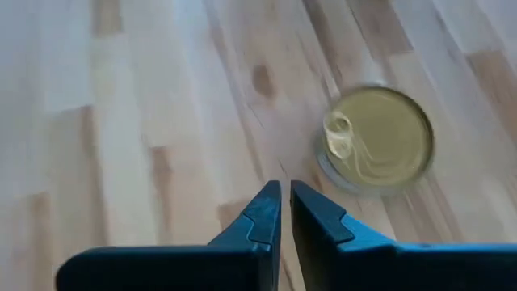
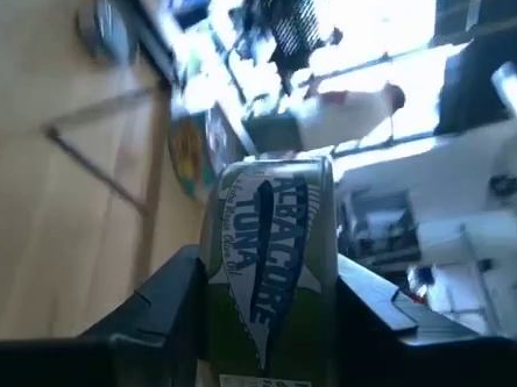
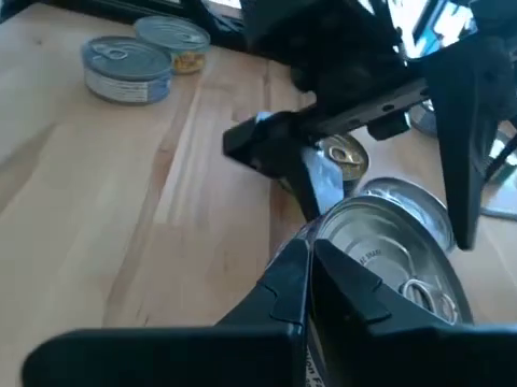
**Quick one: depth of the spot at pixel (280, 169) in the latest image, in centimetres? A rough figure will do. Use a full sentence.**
Measured from the camera, the spot at pixel (280, 169) in the latest image is 19 centimeters away.

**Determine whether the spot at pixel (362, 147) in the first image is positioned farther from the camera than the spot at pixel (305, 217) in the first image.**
yes

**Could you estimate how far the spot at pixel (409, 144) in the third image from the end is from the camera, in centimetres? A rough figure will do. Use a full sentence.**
Looking through the camera, the spot at pixel (409, 144) in the third image from the end is about 23 centimeters away.

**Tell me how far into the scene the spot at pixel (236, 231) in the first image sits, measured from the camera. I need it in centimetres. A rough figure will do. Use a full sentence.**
The spot at pixel (236, 231) in the first image lies at roughly 7 centimeters from the camera.

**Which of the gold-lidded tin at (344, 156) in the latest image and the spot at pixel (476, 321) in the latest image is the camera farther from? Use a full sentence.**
Between the gold-lidded tin at (344, 156) in the latest image and the spot at pixel (476, 321) in the latest image, the object deeper in the scene is the gold-lidded tin at (344, 156) in the latest image.

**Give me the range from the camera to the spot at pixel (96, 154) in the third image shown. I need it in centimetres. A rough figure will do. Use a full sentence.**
The photo places the spot at pixel (96, 154) in the third image shown at a depth of 30 centimeters.

